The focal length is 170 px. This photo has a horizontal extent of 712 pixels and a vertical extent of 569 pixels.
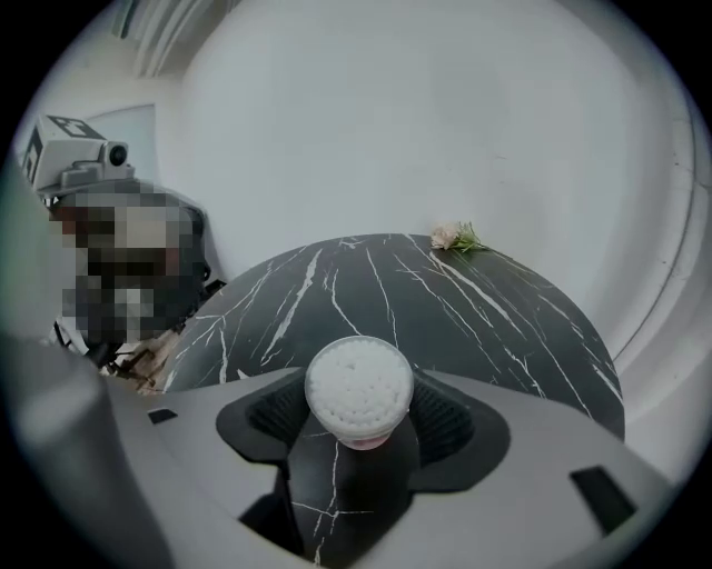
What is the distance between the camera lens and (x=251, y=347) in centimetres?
21.0

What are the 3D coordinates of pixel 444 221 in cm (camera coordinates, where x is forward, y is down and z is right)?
(53.2, -23.2, 29.9)

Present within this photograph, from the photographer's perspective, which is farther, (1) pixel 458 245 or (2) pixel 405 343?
(1) pixel 458 245

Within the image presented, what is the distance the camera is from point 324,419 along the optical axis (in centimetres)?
6.6

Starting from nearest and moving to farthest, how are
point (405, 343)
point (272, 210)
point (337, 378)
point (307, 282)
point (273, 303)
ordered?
point (337, 378) < point (405, 343) < point (273, 303) < point (307, 282) < point (272, 210)

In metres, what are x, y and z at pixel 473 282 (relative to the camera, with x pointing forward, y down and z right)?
(0.324, -0.011, 0.247)

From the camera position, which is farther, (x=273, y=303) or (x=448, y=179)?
(x=448, y=179)

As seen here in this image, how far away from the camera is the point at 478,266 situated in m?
0.386

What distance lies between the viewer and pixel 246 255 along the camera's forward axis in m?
1.297

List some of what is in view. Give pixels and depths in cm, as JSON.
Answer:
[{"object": "cotton swab container", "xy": [359, 389], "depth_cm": 7.2}, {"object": "table", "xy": [468, 311], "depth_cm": 25.3}]

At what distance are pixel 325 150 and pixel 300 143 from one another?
149 millimetres

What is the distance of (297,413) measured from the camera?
0.071 metres

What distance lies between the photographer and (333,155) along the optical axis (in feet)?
1.892

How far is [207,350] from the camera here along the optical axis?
0.649 ft

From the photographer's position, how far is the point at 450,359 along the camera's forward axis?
0.608 ft

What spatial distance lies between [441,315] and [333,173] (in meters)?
0.681

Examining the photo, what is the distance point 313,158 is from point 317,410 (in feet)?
2.801

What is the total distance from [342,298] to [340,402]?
9.39 inches
